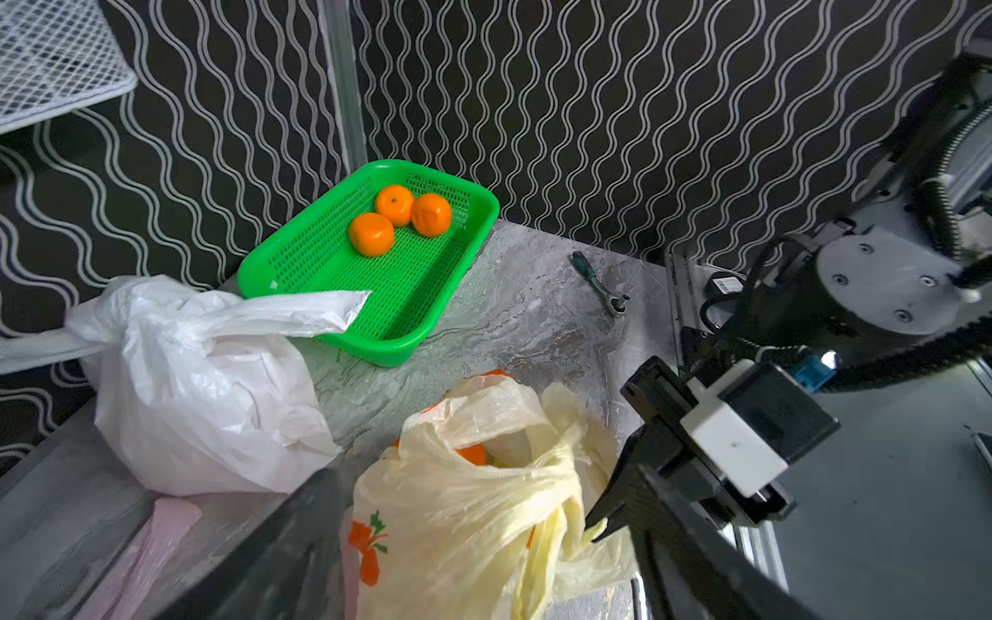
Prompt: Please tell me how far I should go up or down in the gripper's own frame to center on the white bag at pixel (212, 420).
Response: down: 123 millimeters

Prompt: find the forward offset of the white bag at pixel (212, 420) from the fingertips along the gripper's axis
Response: roughly 143 millimeters

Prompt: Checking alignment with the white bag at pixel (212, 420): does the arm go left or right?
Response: left

